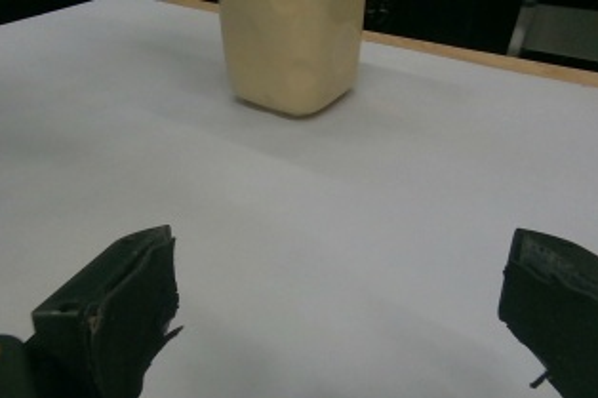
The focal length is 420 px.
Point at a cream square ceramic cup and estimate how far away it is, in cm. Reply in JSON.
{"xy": [292, 39], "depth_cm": 25.8}
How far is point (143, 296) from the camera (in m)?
0.079
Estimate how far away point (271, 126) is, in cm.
29.3
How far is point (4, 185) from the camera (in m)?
0.246
